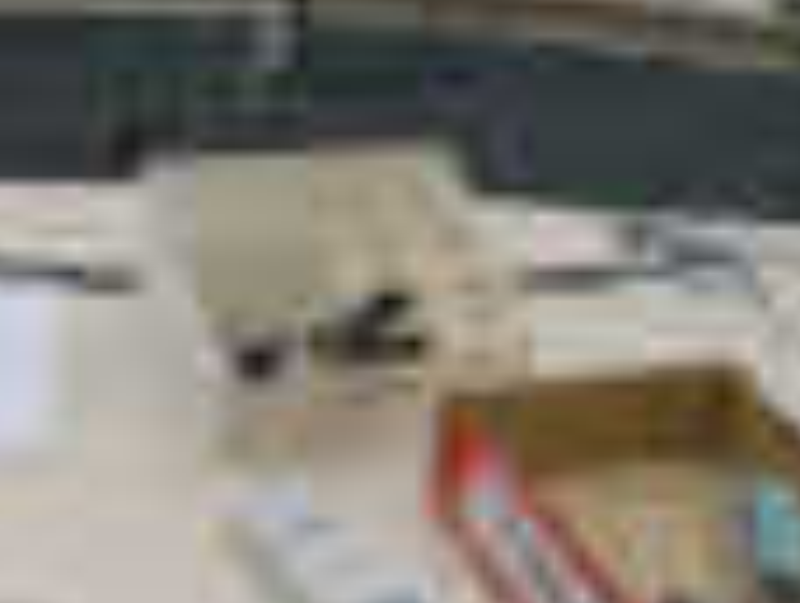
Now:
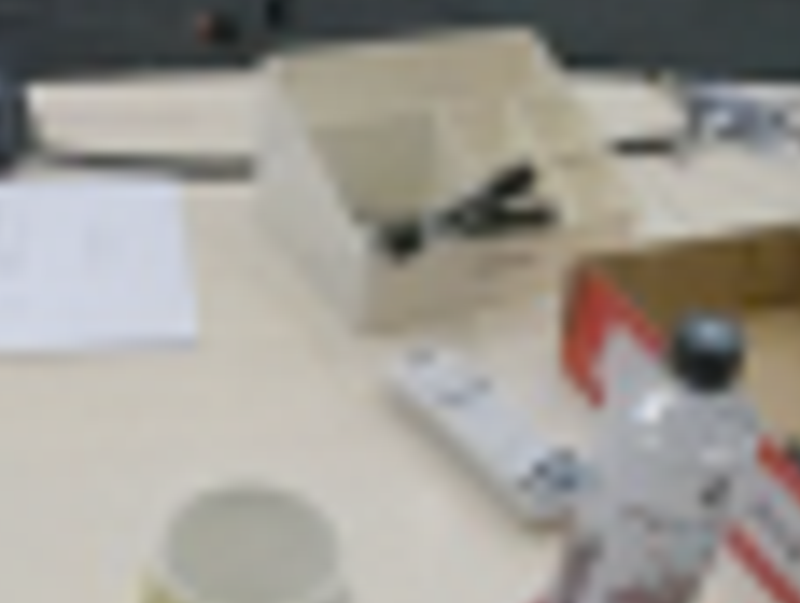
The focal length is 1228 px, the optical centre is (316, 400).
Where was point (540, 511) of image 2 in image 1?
out of view
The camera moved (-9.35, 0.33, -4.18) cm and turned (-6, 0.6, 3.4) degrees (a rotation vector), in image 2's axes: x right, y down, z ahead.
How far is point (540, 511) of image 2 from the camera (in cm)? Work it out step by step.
Same point in image 1: out of view, so can't triangulate
Estimated depth: about 63.5 cm
